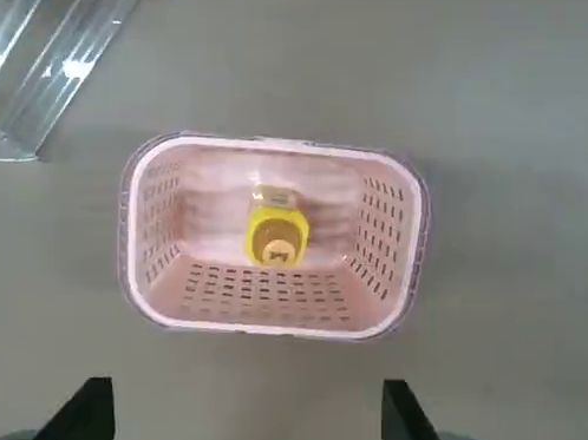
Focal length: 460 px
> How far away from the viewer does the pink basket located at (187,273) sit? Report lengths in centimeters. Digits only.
57.6
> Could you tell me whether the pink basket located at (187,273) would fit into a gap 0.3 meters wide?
Yes
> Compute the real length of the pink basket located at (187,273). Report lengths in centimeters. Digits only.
29.8
